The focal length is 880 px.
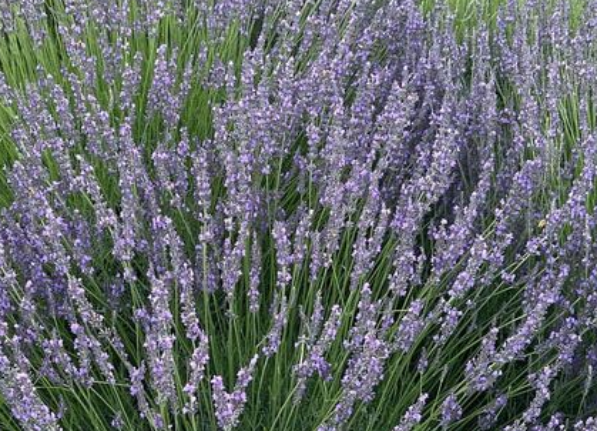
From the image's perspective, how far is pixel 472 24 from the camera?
102 inches

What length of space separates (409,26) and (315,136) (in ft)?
2.26

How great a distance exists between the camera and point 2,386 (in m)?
1.31

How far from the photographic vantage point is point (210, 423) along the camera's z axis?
157 centimetres

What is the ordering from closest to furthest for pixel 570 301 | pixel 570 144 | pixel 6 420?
pixel 6 420 < pixel 570 301 < pixel 570 144

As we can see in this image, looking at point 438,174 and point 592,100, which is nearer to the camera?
point 438,174

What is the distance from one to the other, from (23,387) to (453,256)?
74 centimetres

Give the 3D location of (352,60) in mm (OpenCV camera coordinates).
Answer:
(128, -367, 2093)

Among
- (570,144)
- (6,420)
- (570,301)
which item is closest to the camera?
(6,420)

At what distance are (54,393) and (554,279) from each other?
959 mm

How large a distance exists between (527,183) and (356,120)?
1.17 ft

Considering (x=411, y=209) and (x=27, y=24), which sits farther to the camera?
(x=27, y=24)

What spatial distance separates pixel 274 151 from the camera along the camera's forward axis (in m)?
1.80

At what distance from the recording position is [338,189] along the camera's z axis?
1570 millimetres

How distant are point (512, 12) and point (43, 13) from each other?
125 centimetres

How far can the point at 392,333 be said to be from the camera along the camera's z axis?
1.64m

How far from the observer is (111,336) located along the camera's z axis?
155 cm

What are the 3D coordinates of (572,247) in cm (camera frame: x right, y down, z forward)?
(53, 6, 175)

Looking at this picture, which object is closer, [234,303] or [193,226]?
[234,303]

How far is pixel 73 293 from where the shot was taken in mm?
1367

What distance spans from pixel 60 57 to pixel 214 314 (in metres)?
0.94

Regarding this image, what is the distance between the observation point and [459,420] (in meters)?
1.70

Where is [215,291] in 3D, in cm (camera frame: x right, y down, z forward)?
(-16, 15, 170)
